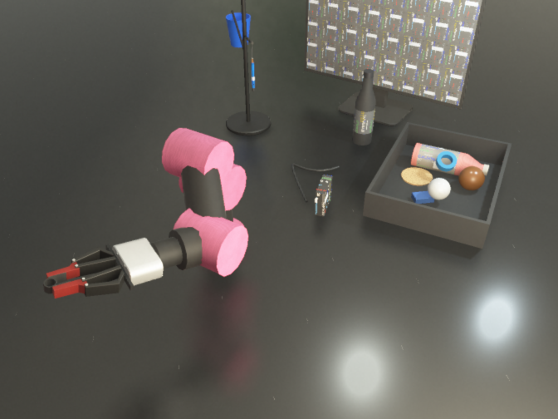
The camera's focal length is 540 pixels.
- How far does the point at column 296, row 330 lie from the point of view of this shot? A rough figure will do.
- 1.1 meters.
- which one is more distant the bottle @ column 431, row 154 or the cup @ column 233, row 28
- The cup.
- Check whether the box @ column 323, row 195 lies at a greater depth than the point at column 423, row 92.
- No.
